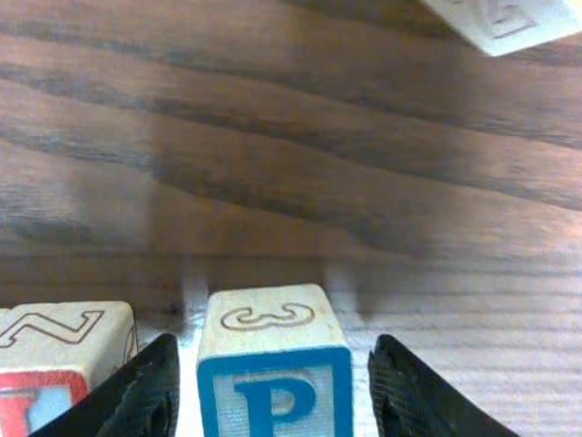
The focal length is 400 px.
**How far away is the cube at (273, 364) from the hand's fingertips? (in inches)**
Approximately 0.9 in

